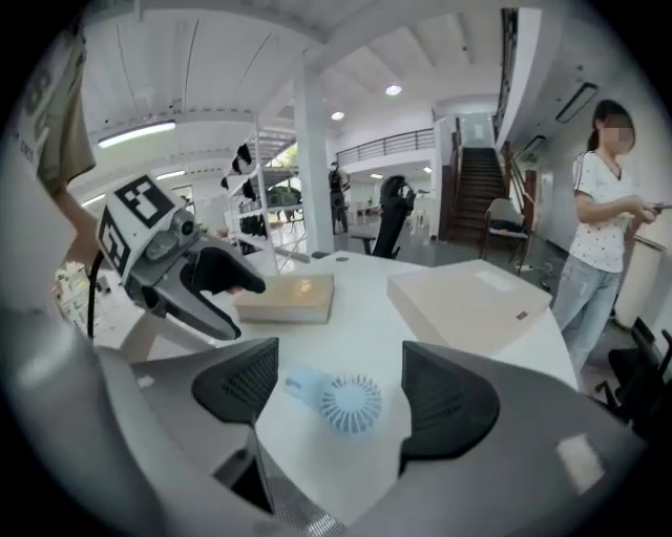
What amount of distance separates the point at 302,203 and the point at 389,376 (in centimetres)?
179.9

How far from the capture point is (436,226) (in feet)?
8.537

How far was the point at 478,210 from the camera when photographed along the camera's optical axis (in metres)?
2.515

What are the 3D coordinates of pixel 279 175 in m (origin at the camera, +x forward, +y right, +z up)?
(1.773, -0.763, 1.099)

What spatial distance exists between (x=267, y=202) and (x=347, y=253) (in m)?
1.393

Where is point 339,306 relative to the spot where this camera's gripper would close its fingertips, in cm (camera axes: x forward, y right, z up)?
(25.0, 0.5, -4.9)

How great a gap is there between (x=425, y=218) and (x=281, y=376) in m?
4.106

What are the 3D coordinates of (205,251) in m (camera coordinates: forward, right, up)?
(0.162, -0.169, 0.014)

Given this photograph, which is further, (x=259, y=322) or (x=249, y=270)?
(x=259, y=322)

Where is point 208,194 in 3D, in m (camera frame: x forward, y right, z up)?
(4.084, -4.359, 2.257)

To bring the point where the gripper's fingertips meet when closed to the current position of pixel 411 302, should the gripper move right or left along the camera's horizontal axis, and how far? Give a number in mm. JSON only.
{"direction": "right", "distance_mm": 133}

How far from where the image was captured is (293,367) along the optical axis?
215 millimetres

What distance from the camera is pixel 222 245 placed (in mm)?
179

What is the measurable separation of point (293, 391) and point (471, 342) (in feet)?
0.788

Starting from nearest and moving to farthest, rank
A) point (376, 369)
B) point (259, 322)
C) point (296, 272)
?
1. point (376, 369)
2. point (259, 322)
3. point (296, 272)

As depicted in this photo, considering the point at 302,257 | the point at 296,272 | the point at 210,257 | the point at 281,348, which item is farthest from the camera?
the point at 302,257

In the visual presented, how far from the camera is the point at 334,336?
27.7cm

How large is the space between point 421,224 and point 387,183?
3.303 meters

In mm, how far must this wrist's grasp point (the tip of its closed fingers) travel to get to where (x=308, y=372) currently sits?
128

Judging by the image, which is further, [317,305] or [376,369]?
[317,305]

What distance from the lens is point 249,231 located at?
5.974 ft

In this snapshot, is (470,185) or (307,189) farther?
(470,185)

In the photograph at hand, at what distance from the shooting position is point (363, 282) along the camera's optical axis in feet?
1.482

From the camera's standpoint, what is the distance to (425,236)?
3004mm

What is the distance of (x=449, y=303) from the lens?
24.1 cm

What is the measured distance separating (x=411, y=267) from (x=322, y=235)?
4.561 ft

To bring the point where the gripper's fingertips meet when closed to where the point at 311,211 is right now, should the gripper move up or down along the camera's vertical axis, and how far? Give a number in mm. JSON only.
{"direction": "up", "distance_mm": 612}
